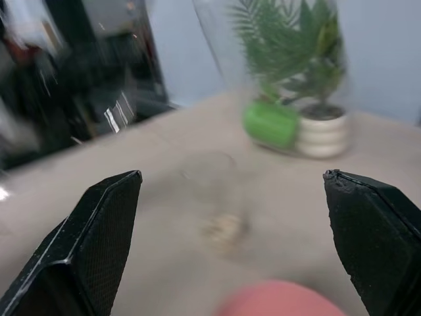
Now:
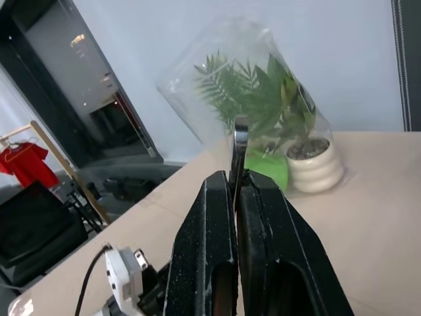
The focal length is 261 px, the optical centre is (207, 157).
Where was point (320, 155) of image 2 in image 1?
[331, 120]
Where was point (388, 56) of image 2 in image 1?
out of view
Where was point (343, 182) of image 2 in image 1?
[344, 155]
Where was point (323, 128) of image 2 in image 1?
[346, 92]
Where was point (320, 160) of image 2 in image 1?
[329, 125]
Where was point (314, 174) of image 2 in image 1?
[319, 137]
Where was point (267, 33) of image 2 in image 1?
out of view
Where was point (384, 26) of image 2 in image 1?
out of view
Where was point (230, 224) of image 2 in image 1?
on the gripper
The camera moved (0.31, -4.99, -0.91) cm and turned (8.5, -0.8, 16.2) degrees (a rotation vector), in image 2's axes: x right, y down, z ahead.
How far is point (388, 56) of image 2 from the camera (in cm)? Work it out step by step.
Same point in image 1: out of view, so can't triangulate
Estimated depth ~ 59.5 cm
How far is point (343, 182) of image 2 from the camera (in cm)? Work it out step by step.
Same point in image 1: (344, 155)
Lens distortion: small
With the camera's turn undone = (344, 155) rotated by (-8.5, 0.8, -16.2) degrees = (348, 154)
Shift in y = 154 - 182 = -28 px
Pixels from centre = 154 - 157 = -3 px
Depth = (focal length * move down - pixels from centre * move ahead) / shift = (261 * (-4.99) - (-3) * (-0.91)) / (-28) = (-1302.39 - 2.73) / (-28) = -1305.12 / (-28) = 46.6 cm
